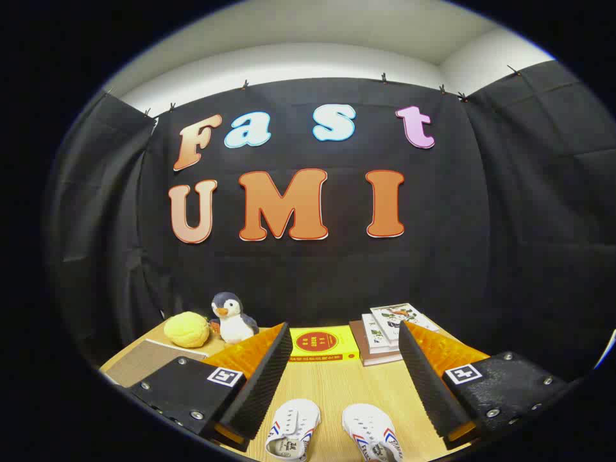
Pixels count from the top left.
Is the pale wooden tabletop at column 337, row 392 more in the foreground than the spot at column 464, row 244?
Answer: yes
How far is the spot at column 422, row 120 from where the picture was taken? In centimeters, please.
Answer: That's 79.1 centimeters.
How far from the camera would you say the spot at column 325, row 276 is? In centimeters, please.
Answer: That's 81.7 centimeters.
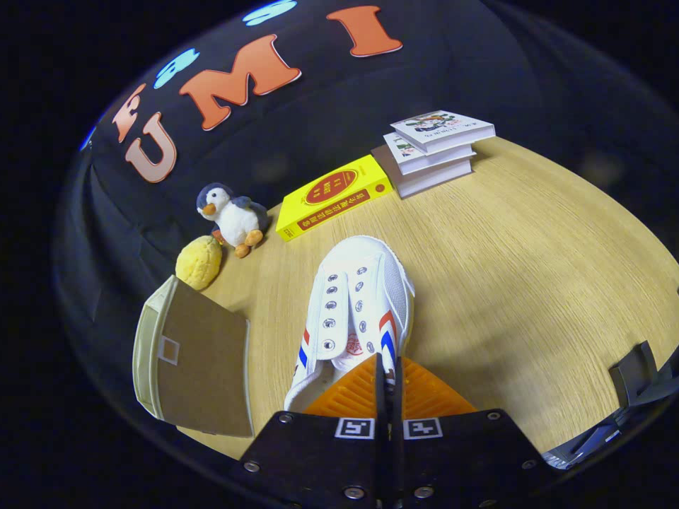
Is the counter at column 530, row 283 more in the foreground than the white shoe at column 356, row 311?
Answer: no
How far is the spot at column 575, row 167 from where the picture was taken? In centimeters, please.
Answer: That's 53.4 centimeters.
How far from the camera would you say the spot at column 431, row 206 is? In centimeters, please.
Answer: That's 37.0 centimeters.
